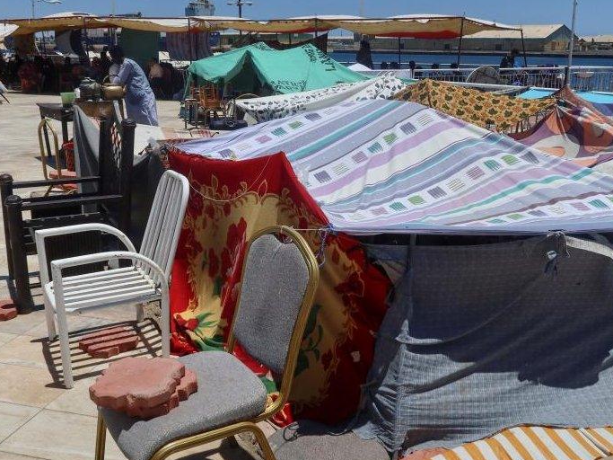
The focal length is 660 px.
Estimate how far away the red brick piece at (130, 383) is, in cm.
255.3
